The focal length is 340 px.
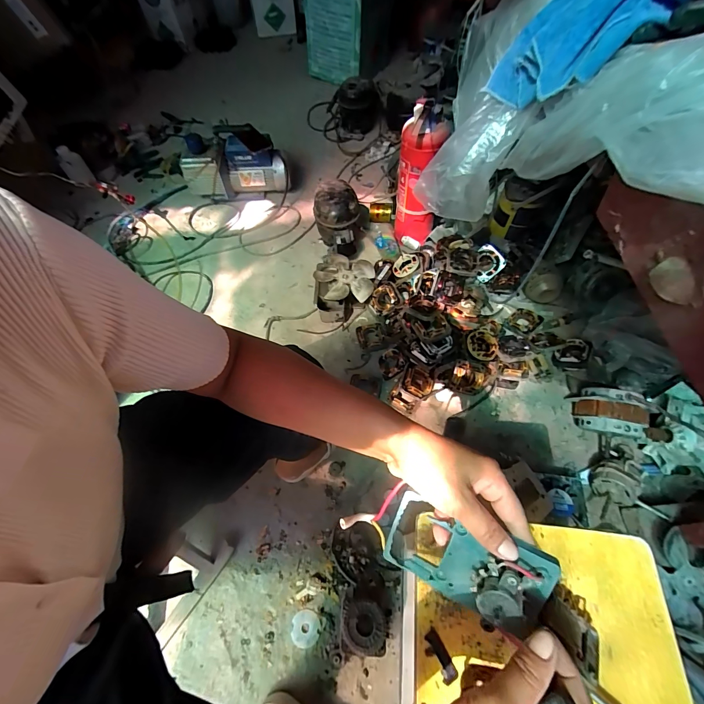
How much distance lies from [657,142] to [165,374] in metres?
0.486

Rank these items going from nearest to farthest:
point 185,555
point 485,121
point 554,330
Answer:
point 485,121 → point 185,555 → point 554,330

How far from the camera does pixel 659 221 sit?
14.05 inches

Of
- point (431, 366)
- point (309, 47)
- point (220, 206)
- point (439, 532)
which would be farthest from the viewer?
point (309, 47)

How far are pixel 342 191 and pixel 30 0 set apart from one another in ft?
4.946

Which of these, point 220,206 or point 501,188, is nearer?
point 501,188

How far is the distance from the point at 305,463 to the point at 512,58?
2.605ft

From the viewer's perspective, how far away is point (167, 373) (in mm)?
292

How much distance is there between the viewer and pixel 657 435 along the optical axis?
75.0cm

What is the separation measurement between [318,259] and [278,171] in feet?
1.276

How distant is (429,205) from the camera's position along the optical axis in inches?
24.15

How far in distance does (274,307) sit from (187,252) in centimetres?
42.0

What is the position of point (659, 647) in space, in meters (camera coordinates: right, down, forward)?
(0.279, 0.269, 0.326)

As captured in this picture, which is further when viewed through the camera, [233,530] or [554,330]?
[554,330]

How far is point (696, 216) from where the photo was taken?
0.315m

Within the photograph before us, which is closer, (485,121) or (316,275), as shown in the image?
(485,121)

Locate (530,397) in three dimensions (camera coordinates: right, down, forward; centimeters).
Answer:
(45.9, 11.7, 90.6)

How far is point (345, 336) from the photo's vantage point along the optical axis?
101.9 cm

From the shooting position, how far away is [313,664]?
663 mm

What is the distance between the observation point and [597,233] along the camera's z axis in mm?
1037

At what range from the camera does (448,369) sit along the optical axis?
882 mm

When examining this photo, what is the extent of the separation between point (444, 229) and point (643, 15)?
846mm

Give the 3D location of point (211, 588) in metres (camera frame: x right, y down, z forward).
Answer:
(-0.293, 0.490, 0.713)
